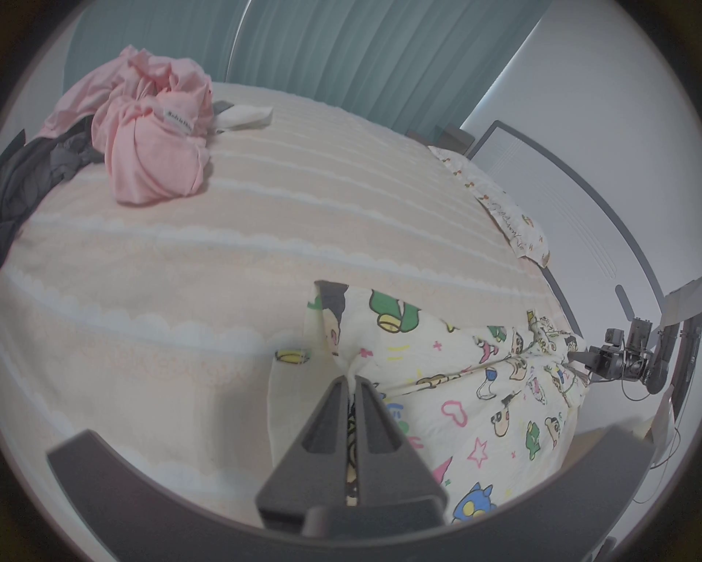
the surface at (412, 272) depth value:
0.19 metres
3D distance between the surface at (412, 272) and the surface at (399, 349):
0.10 metres
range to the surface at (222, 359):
0.09 metres
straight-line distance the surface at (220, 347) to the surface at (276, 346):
0.03 metres
